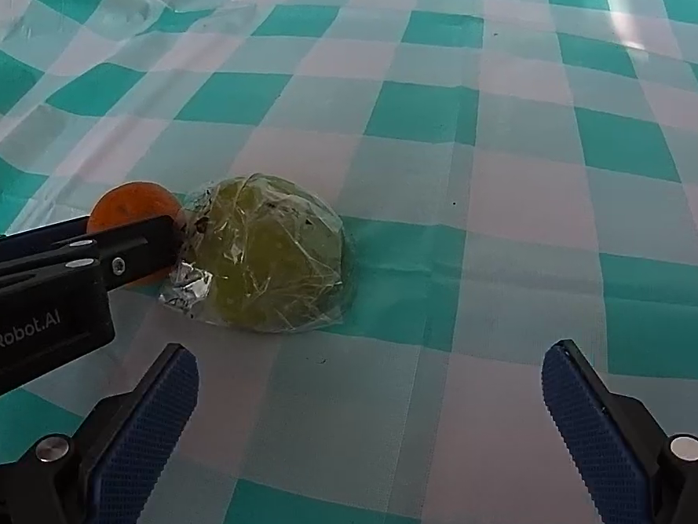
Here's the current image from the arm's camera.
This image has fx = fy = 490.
To bring the orange at [134, 201] to the green fruit at [270, 247], should the robot move it toward the left or the right side of the image? Return JSON.

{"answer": "right"}

Does the green fruit at [270, 247] measure under 30 millimeters across? Return JSON.

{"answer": false}

